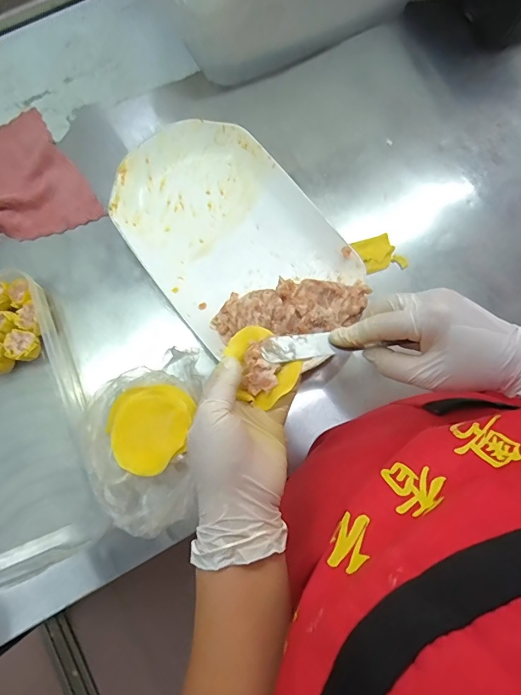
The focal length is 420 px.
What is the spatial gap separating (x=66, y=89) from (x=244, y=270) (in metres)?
0.38

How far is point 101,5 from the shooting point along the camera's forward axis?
0.62 meters

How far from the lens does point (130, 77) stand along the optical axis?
1.928 ft

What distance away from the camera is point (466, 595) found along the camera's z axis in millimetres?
172

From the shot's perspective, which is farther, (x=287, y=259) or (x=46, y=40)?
(x=46, y=40)

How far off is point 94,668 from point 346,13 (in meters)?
1.57

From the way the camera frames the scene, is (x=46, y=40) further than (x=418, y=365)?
Yes

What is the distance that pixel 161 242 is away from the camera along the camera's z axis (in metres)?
0.51

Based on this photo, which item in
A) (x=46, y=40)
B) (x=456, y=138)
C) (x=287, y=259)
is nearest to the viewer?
(x=287, y=259)

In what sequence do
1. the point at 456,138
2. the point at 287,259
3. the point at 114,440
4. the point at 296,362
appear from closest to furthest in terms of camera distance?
the point at 296,362 < the point at 114,440 < the point at 287,259 < the point at 456,138

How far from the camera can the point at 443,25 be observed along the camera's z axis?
62.1cm

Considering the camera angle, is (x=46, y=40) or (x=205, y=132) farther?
(x=46, y=40)

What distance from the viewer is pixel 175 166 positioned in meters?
0.54

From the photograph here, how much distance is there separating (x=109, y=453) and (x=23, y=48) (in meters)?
0.61

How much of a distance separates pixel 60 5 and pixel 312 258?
21.78 inches

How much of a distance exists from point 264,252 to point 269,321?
0.383 feet

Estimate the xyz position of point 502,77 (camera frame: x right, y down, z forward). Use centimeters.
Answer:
(34.2, -38.1, 59.3)

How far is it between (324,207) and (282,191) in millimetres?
59

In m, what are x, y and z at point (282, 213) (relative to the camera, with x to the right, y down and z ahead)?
(0.026, -0.163, 0.512)

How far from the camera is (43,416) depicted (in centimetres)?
46.9

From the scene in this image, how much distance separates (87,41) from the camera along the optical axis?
0.61 meters

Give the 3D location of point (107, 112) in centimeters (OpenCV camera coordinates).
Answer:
(-21.4, -32.8, 58.7)

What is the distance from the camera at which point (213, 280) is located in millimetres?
501
